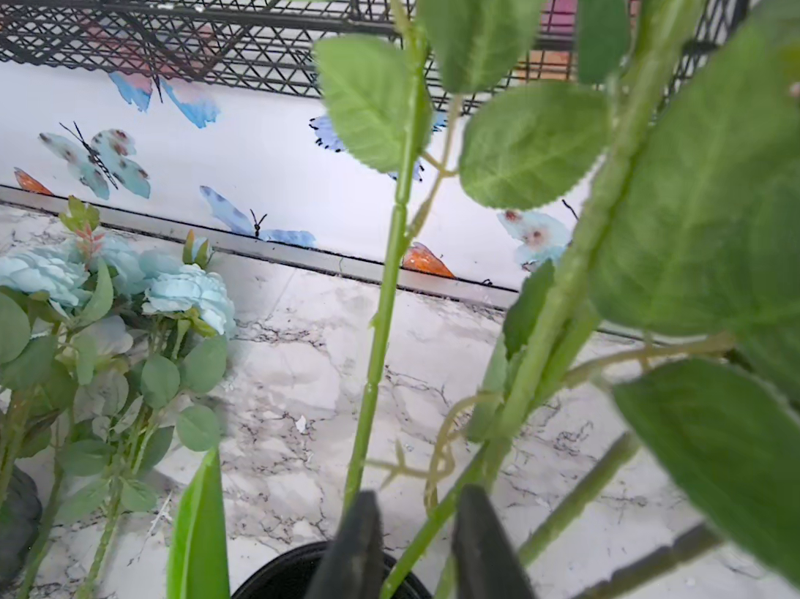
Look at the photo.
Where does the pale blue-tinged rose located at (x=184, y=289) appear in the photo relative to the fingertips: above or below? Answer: above
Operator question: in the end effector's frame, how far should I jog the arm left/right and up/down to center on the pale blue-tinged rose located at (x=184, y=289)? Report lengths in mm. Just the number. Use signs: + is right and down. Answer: [-190, 133]
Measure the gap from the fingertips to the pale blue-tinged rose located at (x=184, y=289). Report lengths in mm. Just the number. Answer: 372
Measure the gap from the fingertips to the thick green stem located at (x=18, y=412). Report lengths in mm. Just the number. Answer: 370
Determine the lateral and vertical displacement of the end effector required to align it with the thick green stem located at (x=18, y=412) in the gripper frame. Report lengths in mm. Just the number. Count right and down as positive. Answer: [-271, 164]
